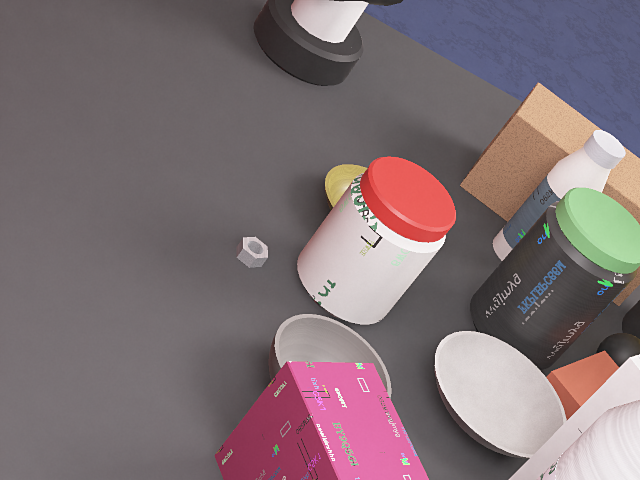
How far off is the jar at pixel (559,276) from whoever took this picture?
about 993 mm

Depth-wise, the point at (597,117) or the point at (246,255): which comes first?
the point at (246,255)

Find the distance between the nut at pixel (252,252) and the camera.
about 967 mm

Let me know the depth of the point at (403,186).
about 946 mm

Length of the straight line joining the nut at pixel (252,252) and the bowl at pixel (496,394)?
about 205 mm

